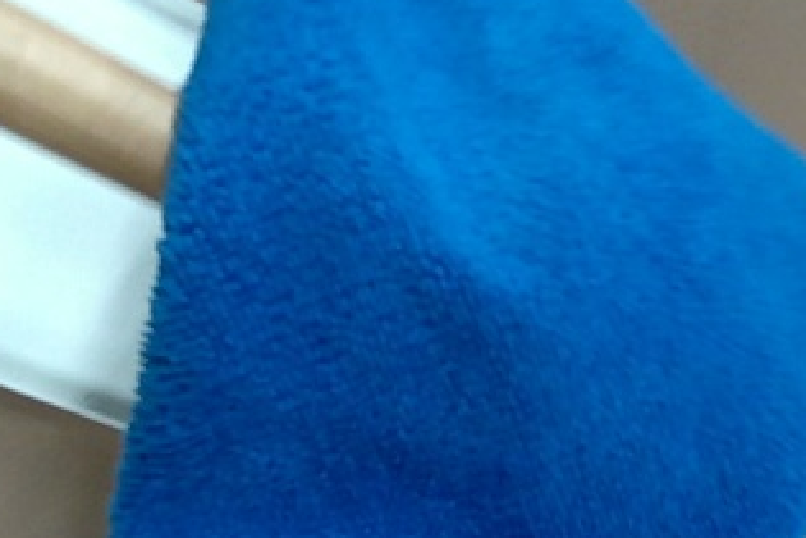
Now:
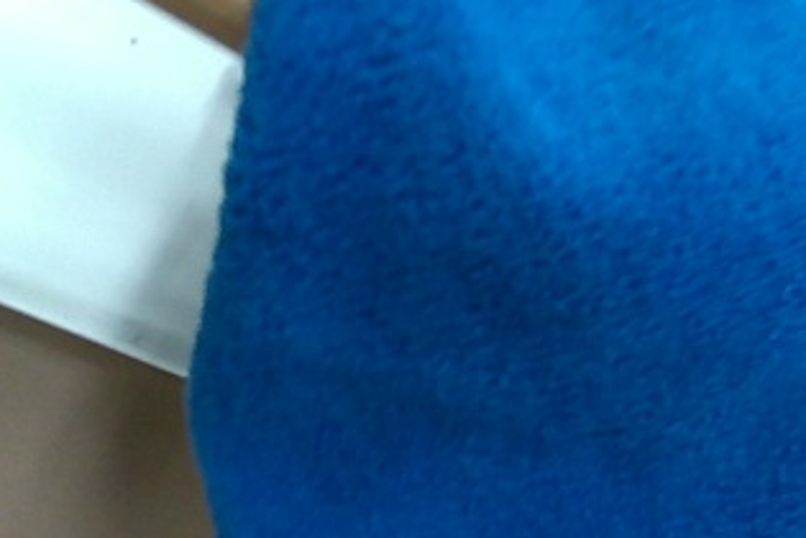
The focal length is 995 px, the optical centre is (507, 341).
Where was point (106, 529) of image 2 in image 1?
out of view
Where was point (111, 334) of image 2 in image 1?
[63, 393]
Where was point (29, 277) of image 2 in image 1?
out of view
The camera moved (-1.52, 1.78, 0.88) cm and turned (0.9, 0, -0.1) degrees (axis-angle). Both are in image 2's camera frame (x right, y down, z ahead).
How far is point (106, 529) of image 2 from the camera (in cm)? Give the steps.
In image 1: out of view, so can't triangulate
Depth ≈ 22.6 cm
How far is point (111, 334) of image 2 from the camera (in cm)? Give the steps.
In image 1: (63, 393)
Lens distortion: small
With the camera's turn undone = (63, 393) rotated by (-0.9, 0, 0.1) degrees = (62, 408)
Parallax in y = 408 − 334 = 74 px
Pixels from centre = 408 − 341 = 67 px
Depth = (focal length × move down − pixels from centre × move ahead) ÷ parallax = (995 × 1.78 − 67 × 0.88) ÷ 74 = (1771.1 − 58.96) ÷ 74 = 1712.14 ÷ 74 = 23.1 cm
